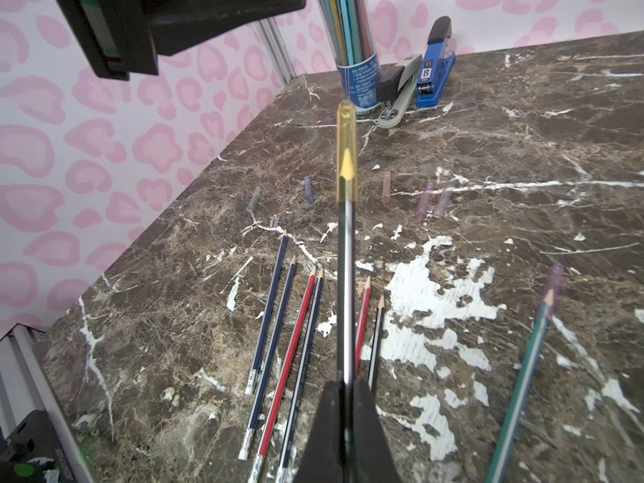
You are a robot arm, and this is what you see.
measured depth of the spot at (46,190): 47.0 centimetres
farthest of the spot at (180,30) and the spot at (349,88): The spot at (349,88)
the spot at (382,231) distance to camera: 30.0 centimetres
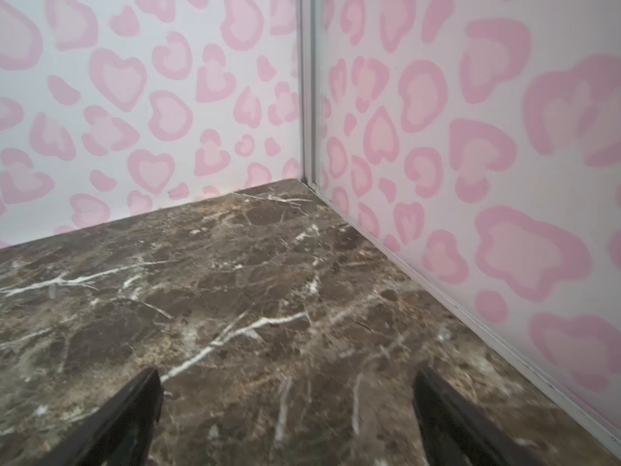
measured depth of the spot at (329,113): 47.0 centimetres
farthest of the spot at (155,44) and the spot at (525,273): The spot at (155,44)
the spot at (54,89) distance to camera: 32.8 centimetres
